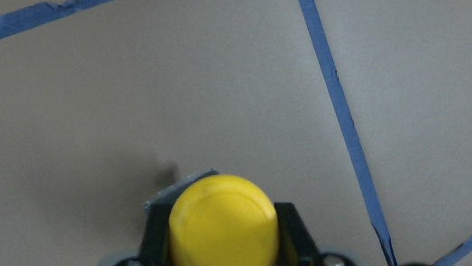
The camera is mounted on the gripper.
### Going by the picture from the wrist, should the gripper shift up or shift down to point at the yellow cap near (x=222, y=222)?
up

